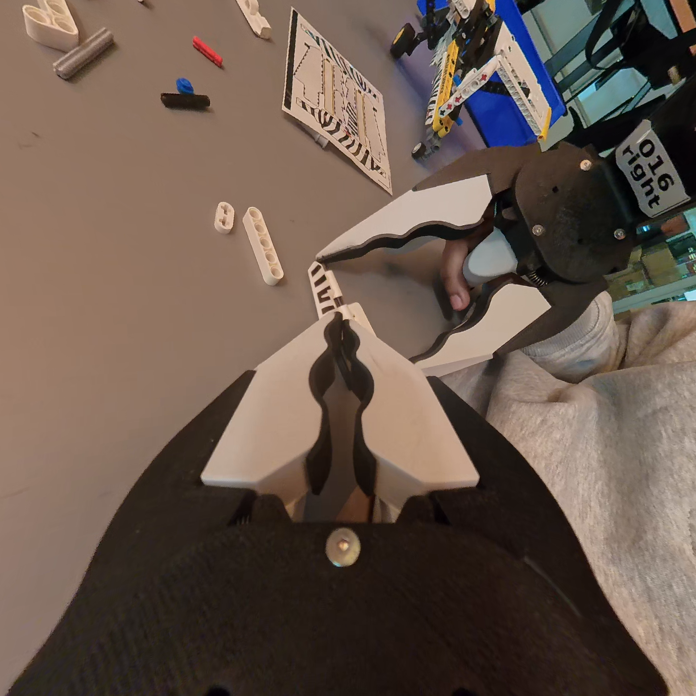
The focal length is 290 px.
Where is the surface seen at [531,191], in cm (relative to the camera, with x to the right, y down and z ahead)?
(9.7, -8.2, 15.4)

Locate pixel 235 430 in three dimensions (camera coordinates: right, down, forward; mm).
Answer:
(-29, 21, 76)

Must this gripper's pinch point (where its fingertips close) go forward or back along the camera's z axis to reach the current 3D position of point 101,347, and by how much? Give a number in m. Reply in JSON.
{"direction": "back", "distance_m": 0.054}

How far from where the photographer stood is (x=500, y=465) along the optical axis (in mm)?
68

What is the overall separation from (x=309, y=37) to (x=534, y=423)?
35.5cm

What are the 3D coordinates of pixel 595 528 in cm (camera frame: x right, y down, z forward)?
(14.8, 10.8, 17.5)

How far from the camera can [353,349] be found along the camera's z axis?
0.391 feet

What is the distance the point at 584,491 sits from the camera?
0.190 metres

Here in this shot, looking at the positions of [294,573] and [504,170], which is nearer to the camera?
[294,573]

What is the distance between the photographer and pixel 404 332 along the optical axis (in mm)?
206

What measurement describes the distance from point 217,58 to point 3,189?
0.141 meters

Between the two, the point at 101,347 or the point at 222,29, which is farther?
the point at 222,29

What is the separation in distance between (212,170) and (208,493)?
0.502 feet

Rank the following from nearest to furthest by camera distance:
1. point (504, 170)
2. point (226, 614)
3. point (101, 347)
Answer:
point (226, 614), point (101, 347), point (504, 170)

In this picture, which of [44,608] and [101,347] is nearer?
[44,608]

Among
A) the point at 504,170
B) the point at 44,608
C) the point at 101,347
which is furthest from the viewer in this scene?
the point at 504,170

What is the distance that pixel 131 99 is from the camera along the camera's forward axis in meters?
0.132

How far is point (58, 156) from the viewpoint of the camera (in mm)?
108

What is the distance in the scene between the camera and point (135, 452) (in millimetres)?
96

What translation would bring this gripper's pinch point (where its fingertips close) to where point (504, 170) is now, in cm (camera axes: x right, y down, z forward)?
(8.4, -8.2, 0.5)

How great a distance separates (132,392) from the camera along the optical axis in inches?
3.94

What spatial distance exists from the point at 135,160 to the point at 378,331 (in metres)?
0.145

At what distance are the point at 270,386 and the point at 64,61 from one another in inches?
6.09

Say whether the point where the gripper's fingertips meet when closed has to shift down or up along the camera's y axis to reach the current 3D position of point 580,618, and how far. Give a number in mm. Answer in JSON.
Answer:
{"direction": "down", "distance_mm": 56}

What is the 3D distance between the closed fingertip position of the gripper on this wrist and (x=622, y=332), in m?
0.312

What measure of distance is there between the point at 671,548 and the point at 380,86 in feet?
1.420

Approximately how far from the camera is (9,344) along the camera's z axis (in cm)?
8.6
